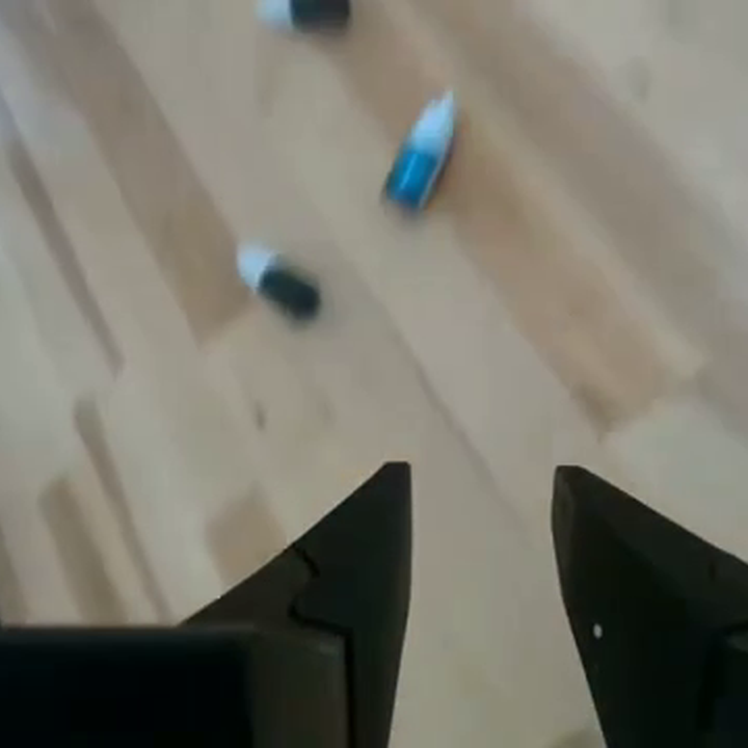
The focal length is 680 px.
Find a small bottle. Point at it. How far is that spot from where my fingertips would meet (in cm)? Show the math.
Where the fingertips would meet: at (486, 494), depth ≈ 10.9 cm
Small bottle: at (422, 158), depth ≈ 28.2 cm
Forward = object depth - fingertip depth = 28.2 - 10.9 = 17.3 cm
Right of the fingertips ≈ -1.0 cm
Down from the fingertips ≈ -11.0 cm
Distance = √(forward² + right² + down²) = √(17.3² + (-1.0)² + (-11.0)²) = 20.5 cm
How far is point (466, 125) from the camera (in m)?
0.293
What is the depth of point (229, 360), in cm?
32.6
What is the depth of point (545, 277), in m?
0.269
